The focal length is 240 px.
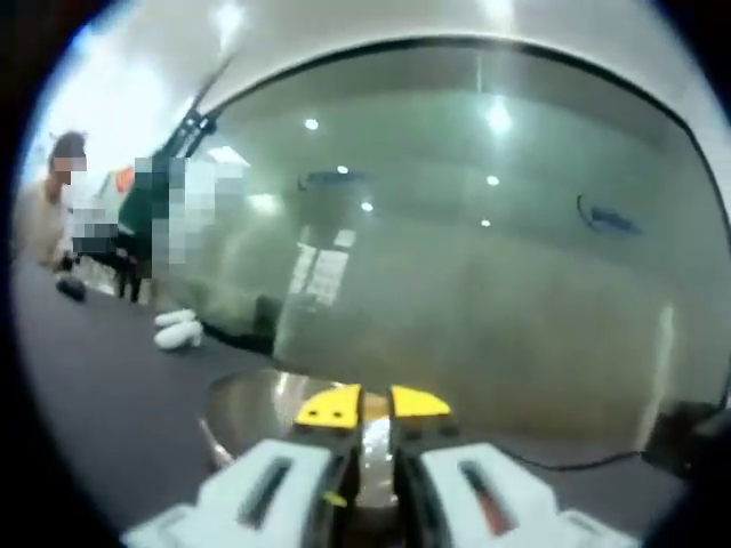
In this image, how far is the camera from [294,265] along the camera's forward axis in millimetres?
642

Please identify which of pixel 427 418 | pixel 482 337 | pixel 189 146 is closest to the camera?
pixel 427 418

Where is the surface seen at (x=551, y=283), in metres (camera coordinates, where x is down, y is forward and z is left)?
(0.014, 0.407, -0.366)

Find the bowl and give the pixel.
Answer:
[246,411]

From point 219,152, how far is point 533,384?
1.78 meters

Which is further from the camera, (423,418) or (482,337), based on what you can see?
(482,337)

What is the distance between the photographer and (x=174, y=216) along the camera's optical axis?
43.99 inches

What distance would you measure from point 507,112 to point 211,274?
1192 millimetres

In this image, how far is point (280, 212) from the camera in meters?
0.71

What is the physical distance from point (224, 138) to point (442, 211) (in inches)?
59.63

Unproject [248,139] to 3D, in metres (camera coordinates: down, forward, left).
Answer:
(-0.724, 0.982, 0.674)

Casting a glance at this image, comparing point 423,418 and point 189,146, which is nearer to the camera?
point 423,418

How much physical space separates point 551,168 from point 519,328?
0.42m

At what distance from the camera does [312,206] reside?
66.9 centimetres

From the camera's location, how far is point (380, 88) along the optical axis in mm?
732

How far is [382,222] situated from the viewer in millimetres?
576

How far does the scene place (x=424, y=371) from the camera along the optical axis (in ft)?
1.51

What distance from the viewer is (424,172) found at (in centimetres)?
56.8
